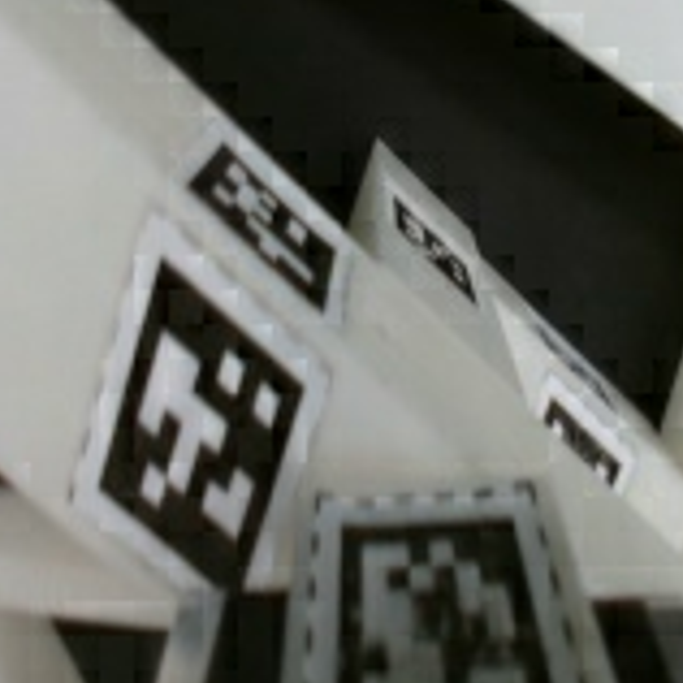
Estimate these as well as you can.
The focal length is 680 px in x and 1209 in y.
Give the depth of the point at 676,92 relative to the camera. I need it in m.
It's roughly 0.145 m from the lens.
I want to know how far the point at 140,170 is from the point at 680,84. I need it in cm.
Best guess: 11.7 cm.
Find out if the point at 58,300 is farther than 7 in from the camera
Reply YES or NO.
NO
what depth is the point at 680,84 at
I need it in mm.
144 mm from the camera.
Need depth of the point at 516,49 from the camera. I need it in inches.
Its depth is about 6.9 in.
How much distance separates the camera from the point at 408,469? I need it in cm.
The camera is 9.1 cm from the point at 408,469.
